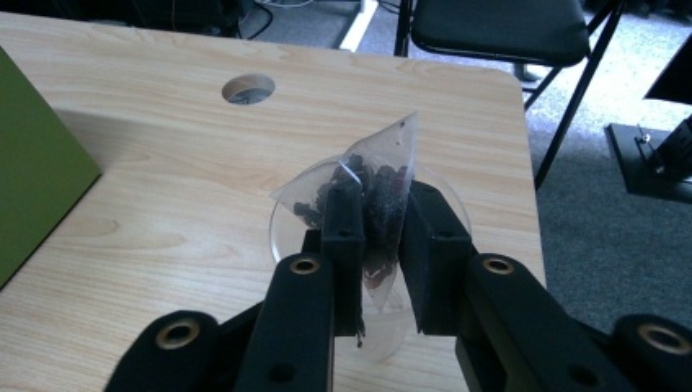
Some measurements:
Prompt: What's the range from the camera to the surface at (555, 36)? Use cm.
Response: around 71.9 centimetres

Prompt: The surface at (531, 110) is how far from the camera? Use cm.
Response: around 125.3 centimetres

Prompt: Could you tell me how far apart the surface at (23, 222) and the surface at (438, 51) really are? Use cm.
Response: around 75.0 centimetres

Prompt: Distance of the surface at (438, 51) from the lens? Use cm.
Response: around 76.1 centimetres

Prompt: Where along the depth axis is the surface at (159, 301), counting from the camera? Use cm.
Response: around 20.5 centimetres

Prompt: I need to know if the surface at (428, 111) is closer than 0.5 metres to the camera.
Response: yep

